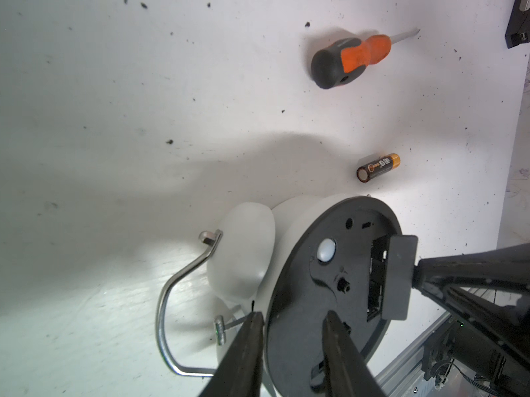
Query: Guess the length of the battery cover. A rough figure will do.
Result: 0.05 metres.
